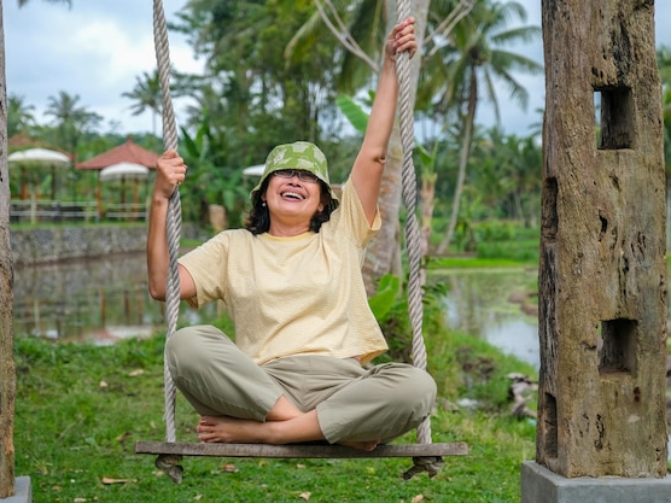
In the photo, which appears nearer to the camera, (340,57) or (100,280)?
(100,280)

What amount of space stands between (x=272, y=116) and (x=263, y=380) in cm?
2359

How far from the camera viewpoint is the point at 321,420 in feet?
8.51

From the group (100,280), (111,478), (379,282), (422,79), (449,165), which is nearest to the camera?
(111,478)

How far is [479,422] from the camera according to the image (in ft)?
19.4

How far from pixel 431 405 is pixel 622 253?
71 cm

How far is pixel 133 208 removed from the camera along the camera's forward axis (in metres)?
26.4

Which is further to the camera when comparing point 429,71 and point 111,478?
point 429,71

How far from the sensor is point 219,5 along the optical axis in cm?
2746

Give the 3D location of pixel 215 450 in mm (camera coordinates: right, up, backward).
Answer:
(-330, -547, -2535)

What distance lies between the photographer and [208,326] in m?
2.82

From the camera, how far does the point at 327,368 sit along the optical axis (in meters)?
2.79

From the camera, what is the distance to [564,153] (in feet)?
8.86

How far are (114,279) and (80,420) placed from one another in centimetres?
1240

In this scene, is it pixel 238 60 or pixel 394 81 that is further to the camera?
pixel 238 60

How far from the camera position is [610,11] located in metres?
2.72

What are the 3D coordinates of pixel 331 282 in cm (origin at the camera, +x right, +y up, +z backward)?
(-1, -10, -289)

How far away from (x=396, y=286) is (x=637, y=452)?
3093 millimetres

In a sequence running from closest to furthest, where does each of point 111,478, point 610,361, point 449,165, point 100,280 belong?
1. point 610,361
2. point 111,478
3. point 100,280
4. point 449,165

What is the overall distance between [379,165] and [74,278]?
614 inches

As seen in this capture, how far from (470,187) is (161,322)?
23916 millimetres

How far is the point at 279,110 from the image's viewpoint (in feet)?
84.8

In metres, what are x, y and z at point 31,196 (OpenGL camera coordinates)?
(-7.80, 1.43, -23.68)
